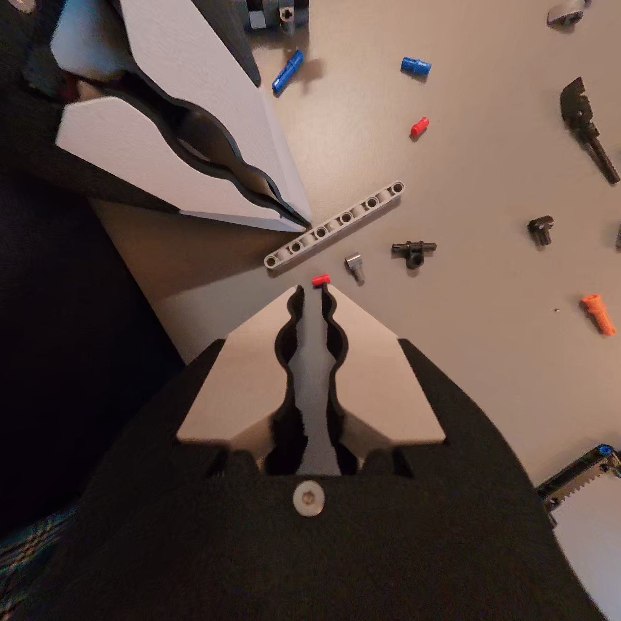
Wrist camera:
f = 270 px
How far does pixel (314, 466) sit from pixel (90, 221)? (Unit: cm) Straight line: 19.1 cm.
How far away does pixel (201, 14) sit from the point where this was shot? (Unit: cm) Roughly 8.3 cm.
Estimate the true distance between pixel (150, 200) and pixel (370, 389). (Unit: cm) Straight line: 11.0 cm.
If I'm looking through this camera, how far away is pixel (370, 389)? (Unit: cm) 7.5 cm or so.
